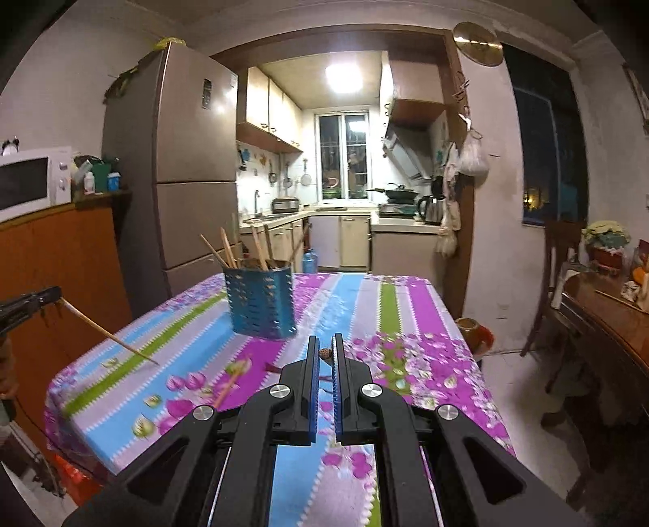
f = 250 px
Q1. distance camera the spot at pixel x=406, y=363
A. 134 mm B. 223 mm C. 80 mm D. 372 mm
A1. D. 372 mm

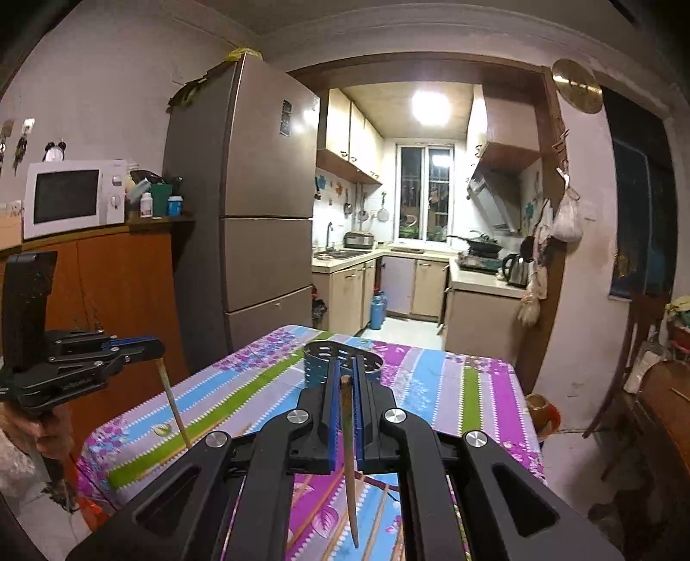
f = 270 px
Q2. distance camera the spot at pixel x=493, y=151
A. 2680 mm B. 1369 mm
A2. B. 1369 mm

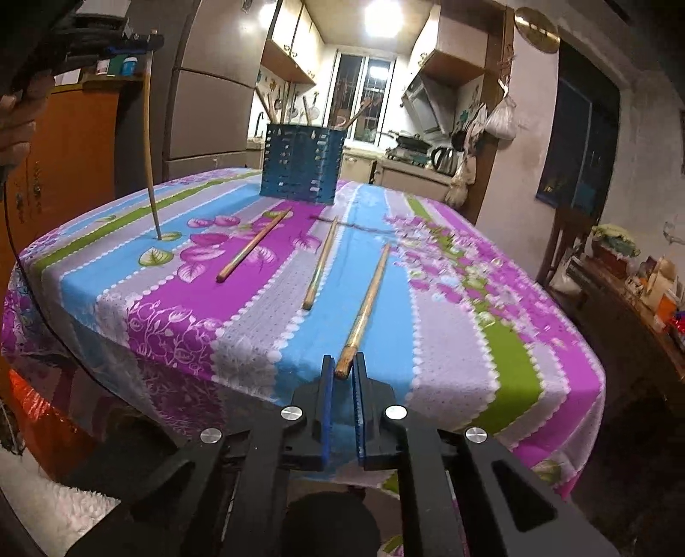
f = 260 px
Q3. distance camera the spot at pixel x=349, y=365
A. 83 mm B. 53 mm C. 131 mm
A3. C. 131 mm

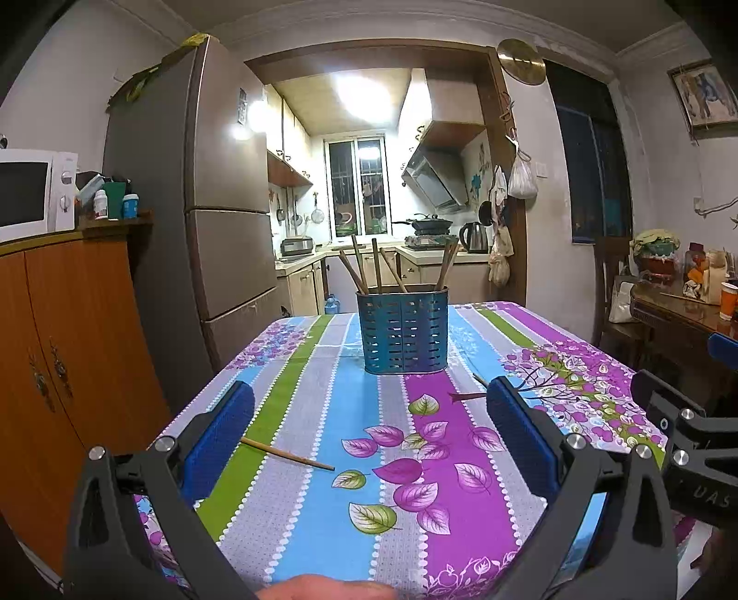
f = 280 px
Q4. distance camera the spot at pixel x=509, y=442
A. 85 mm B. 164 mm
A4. A. 85 mm

